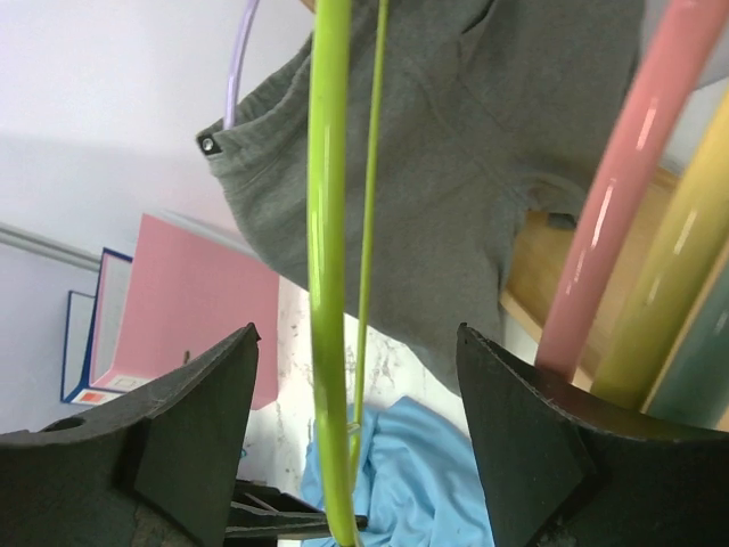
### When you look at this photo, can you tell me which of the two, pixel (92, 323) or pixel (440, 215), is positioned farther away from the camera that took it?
Pixel (92, 323).

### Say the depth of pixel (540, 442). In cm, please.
7.9 cm.

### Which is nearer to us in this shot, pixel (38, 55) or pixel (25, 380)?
Pixel (38, 55).

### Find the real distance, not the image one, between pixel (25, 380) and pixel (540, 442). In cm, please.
101.1 cm.

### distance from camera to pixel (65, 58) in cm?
52.6 cm.

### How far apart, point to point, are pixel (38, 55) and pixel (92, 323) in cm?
42.5 cm.

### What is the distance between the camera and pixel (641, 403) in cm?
9.3 cm.

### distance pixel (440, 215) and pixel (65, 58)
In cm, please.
48.5 cm.

